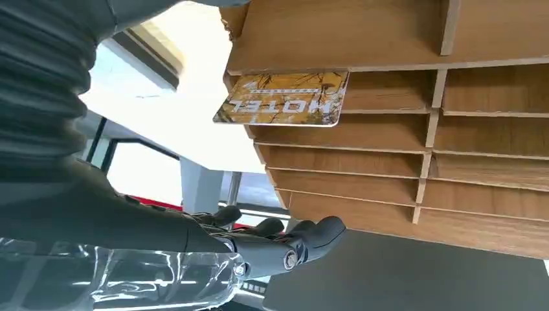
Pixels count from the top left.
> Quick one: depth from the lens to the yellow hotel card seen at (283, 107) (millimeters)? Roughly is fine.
about 117 mm
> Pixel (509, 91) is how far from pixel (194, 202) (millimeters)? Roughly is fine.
about 1454 mm
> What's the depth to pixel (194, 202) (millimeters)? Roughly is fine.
about 1453 mm
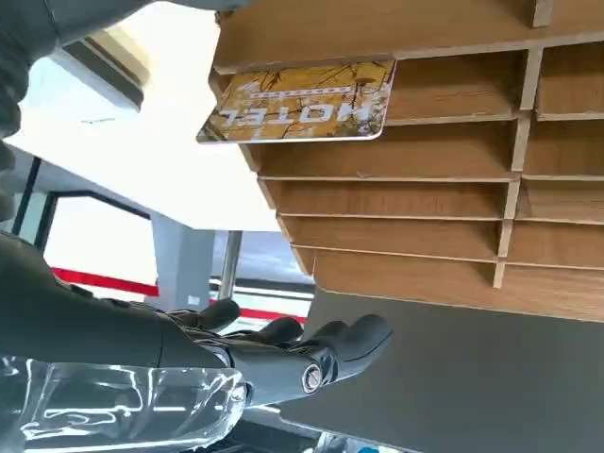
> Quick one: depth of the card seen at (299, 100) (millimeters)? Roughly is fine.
about 120 mm
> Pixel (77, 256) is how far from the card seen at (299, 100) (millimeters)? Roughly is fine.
about 3578 mm
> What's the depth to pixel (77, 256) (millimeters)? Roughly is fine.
about 3201 mm
